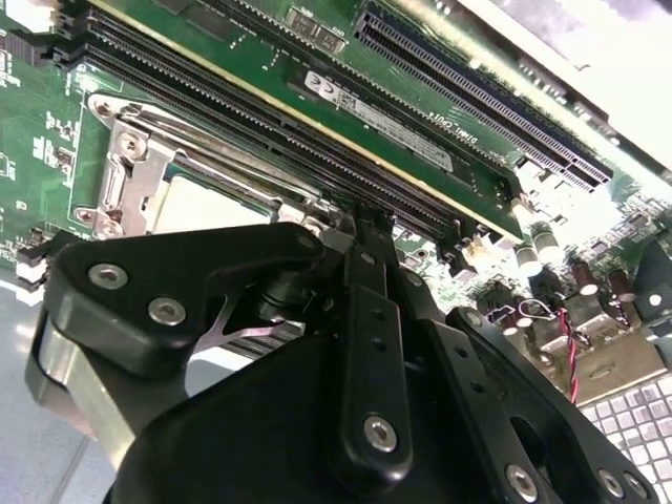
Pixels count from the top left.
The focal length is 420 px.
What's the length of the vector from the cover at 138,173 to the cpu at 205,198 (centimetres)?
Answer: around 2.4 cm
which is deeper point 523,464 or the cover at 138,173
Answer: the cover at 138,173
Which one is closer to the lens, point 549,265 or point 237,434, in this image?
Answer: point 237,434
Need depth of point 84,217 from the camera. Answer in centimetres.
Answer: around 17.3 cm
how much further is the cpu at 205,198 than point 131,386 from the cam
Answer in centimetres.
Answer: around 8.1 cm
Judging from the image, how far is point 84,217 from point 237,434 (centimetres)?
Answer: around 14.9 cm
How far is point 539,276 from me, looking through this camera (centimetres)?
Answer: around 16.7 cm
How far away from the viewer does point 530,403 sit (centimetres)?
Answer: around 9.7 cm
